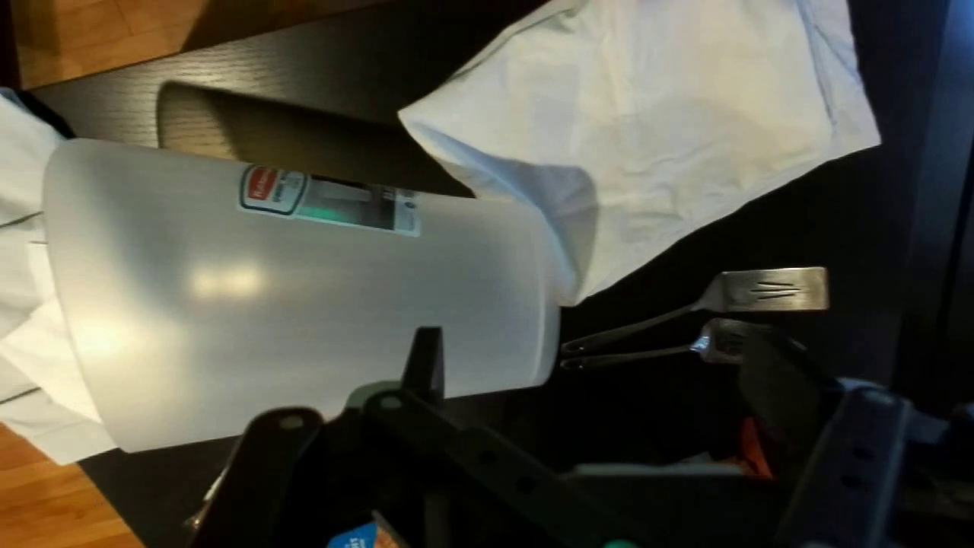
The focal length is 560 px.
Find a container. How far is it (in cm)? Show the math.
Pixel: (304, 305)
Endpoints: (52, 287), (555, 361)
Apparent size = sqrt((555 - 52)^2 + (361 - 287)^2) = 508 px
Physical size: about 33.2 cm
Distance from the camera = focal length * physical size / apparent size = 560 * 33.2 / 508 = 36.6 cm
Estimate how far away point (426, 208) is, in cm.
41.9
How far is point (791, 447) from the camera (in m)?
0.136
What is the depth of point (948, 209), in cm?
60.9
